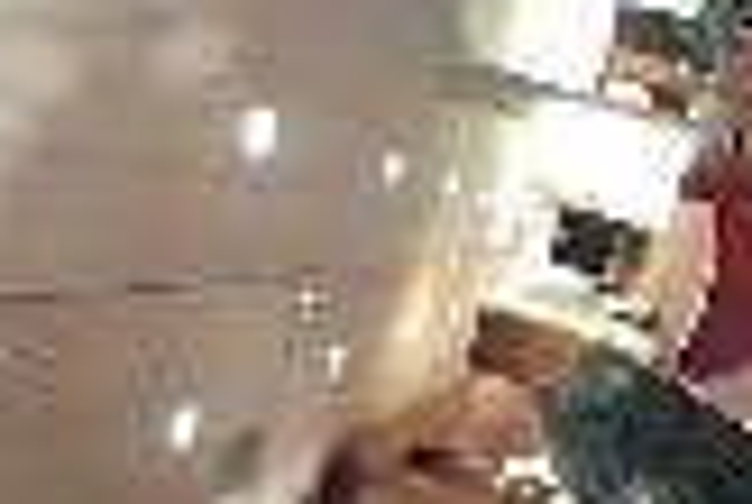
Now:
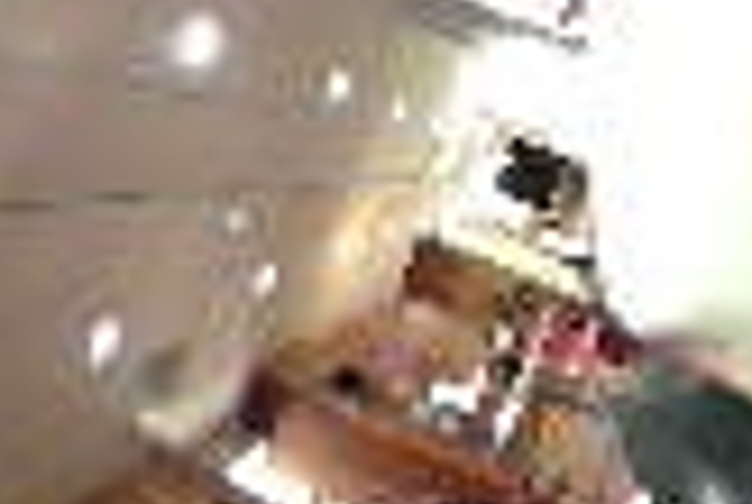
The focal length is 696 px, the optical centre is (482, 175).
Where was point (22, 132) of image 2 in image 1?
[98, 222]
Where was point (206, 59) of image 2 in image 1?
[266, 145]
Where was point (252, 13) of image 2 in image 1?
[306, 99]
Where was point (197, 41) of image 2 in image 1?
[256, 128]
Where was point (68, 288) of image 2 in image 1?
[145, 374]
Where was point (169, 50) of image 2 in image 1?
[231, 138]
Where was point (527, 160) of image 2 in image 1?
[581, 226]
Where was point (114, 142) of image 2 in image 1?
[184, 229]
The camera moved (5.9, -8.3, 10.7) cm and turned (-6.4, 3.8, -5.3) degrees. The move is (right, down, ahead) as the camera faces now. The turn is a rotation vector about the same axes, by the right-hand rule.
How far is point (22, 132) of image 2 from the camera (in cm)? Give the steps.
Match in image 1: (98, 222)
Lens distortion: too large to triangulate
Depth by eye ≈ 253.2 cm
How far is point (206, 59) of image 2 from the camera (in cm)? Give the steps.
Match in image 1: (266, 145)
Lens distortion: too large to triangulate
Depth by eye ≈ 363.1 cm
